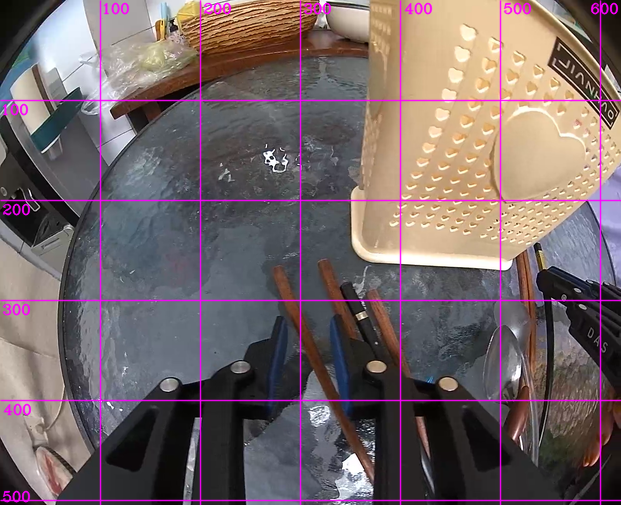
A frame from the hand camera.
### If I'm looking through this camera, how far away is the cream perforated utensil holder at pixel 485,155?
6.4 cm.

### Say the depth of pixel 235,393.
6.4 cm.

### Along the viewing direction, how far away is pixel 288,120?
22.7 cm.

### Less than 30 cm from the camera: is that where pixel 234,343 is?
Yes.

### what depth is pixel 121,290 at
14.2 cm.

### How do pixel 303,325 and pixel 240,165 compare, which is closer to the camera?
Pixel 303,325.

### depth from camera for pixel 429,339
12.5 cm.

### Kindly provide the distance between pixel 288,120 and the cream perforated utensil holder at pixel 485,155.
21.8 cm.

